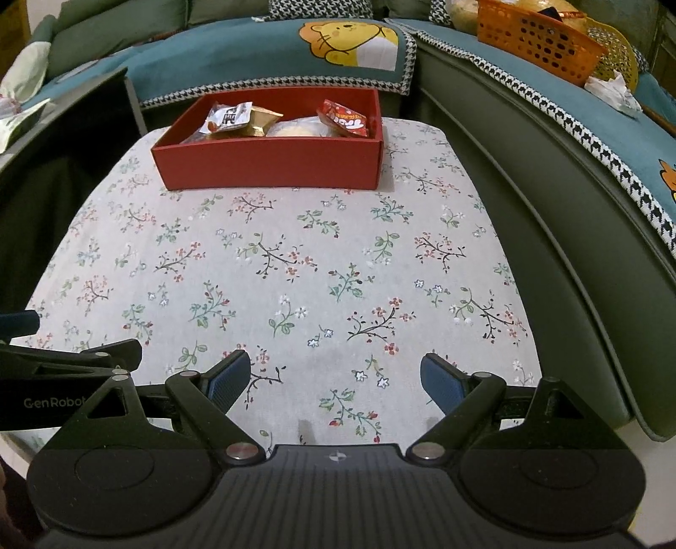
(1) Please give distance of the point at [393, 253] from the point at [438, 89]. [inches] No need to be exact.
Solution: 20
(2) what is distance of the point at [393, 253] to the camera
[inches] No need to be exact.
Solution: 12
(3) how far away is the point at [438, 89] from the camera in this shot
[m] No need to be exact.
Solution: 0.58
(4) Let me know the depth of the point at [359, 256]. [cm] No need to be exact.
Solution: 31
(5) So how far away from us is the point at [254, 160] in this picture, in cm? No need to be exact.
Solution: 33
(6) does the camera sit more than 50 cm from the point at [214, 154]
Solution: no
